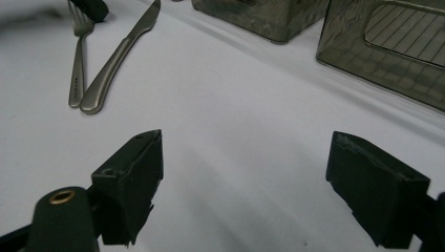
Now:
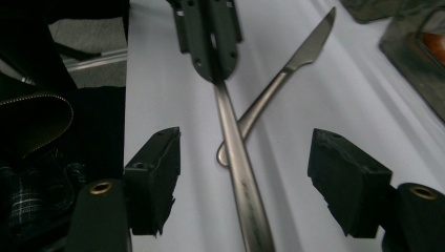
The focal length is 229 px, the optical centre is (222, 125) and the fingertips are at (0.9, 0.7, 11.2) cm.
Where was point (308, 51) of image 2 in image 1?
[145, 23]
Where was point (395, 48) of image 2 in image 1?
[204, 5]
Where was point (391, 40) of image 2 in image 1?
[200, 1]
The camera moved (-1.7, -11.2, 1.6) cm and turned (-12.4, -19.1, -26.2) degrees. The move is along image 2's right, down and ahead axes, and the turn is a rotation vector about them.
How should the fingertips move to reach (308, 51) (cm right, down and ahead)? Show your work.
In image 1: (145, 23)
Lens distortion: small
With the camera's turn undone = (145, 23) rotated by (12.4, 19.1, 26.2) degrees = (287, -49)
Disparity in y = -49 - 51 = -100 px
Pixels from centre = -49 - 125 = -174 px
Depth = (focal length * move down - pixels from centre * move ahead) / disparity = (229 * (-11.2) - (-174) * 1.6) / (-100) = (-2564.8 - (-278.4)) / (-100) = -2286.4 / (-100) = 22.9 cm
Right of the camera = (x - centre x) * depth / focal length = (308 - 222) * 22.9 / 229 = 8.6 cm
Down from the camera = (y - centre y) * depth / focal length = (51 - 125) * 22.9 / 229 = -7.4 cm
From the fingertips = (right, down, depth) - fingertips = (8.6, -7.4, 22.9) - (0.9, 0.7, 11.2) = (7.7, -8.1, 11.7) cm
Between the fingers? no
